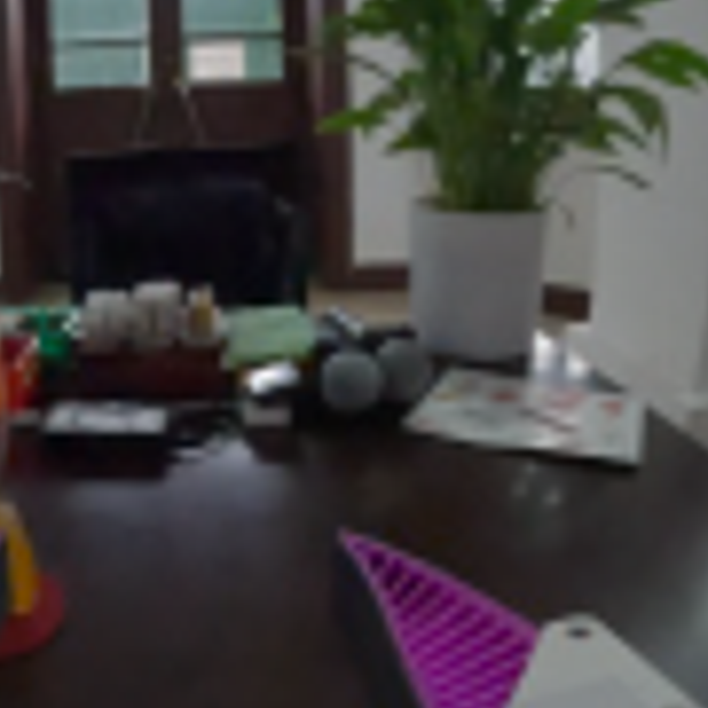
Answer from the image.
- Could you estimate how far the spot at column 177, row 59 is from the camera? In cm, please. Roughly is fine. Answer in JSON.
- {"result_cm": 391}
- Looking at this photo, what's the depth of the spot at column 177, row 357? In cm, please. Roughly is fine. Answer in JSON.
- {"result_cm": 65}
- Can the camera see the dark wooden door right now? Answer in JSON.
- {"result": true}
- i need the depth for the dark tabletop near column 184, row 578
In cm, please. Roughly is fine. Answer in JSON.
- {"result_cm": 40}
